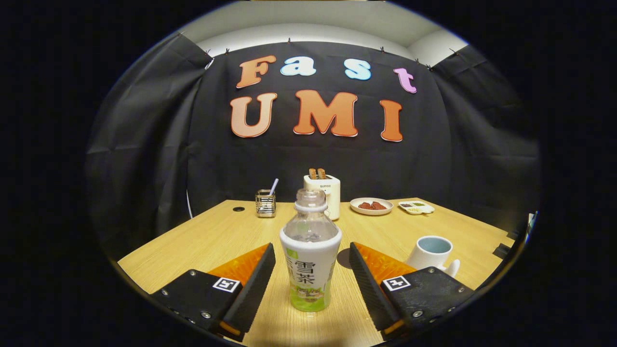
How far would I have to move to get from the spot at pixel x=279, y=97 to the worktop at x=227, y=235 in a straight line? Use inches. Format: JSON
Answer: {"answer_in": 31.9}
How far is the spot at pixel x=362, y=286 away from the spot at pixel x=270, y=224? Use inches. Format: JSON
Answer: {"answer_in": 17.6}
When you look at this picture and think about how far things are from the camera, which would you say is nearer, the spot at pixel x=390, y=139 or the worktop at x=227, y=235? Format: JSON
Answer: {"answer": "worktop at x=227, y=235"}
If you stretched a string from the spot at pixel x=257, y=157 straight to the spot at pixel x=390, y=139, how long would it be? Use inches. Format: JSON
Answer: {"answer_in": 29.4}
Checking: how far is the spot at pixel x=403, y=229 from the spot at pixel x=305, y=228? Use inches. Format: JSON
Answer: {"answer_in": 17.1}
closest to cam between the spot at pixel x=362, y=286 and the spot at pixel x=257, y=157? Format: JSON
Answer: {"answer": "spot at pixel x=362, y=286"}
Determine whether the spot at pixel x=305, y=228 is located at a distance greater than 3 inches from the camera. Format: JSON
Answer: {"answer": true}
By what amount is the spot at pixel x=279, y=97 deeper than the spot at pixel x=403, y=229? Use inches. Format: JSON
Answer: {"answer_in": 13.2}
